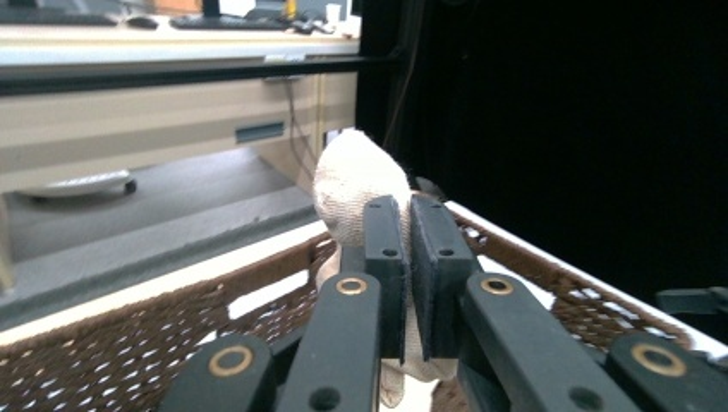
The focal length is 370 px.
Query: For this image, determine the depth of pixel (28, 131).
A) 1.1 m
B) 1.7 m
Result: A)
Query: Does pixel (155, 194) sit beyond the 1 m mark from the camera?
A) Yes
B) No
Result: A)
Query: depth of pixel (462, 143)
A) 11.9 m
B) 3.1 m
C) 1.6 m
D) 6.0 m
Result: C)
